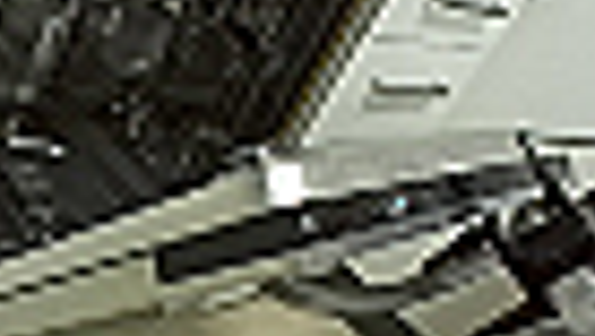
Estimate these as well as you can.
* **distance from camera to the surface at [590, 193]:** 0.74 meters
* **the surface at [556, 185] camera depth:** 0.74 meters
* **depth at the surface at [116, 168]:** 1.29 meters
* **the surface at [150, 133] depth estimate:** 1.33 meters
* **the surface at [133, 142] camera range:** 1.33 meters
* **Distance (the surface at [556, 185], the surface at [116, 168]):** 0.77 meters
